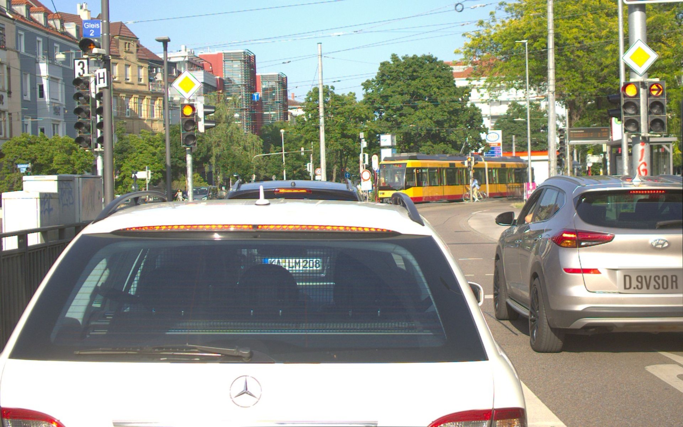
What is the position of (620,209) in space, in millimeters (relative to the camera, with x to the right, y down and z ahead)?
(2444, 4, 10590)

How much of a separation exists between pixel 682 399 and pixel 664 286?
5.86 ft

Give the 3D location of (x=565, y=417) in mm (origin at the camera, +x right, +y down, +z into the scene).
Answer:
(1546, 1414, 8314)

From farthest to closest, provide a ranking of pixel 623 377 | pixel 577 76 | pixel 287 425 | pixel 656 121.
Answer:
1. pixel 656 121
2. pixel 577 76
3. pixel 623 377
4. pixel 287 425

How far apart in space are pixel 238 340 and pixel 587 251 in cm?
758

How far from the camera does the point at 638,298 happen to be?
10.4m

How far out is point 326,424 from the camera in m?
3.32

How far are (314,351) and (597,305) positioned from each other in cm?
748

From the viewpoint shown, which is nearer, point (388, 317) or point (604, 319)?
point (388, 317)

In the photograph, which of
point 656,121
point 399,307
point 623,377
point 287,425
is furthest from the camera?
point 656,121

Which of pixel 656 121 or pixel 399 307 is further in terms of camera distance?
pixel 656 121

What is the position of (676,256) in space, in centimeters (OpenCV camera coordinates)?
(288, 40, 1039)

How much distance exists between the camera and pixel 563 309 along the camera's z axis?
10498mm

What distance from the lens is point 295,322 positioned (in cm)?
346

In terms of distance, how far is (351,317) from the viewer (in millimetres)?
3512

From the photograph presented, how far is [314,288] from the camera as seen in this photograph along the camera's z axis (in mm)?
3410

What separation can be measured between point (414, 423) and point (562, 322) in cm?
742

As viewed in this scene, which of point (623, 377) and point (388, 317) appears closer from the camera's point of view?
point (388, 317)

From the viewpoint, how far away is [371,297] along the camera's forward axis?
3.48m

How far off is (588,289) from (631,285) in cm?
36

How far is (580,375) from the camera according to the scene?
10.2 meters

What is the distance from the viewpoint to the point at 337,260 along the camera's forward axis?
370 cm

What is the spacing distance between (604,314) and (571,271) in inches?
17.9
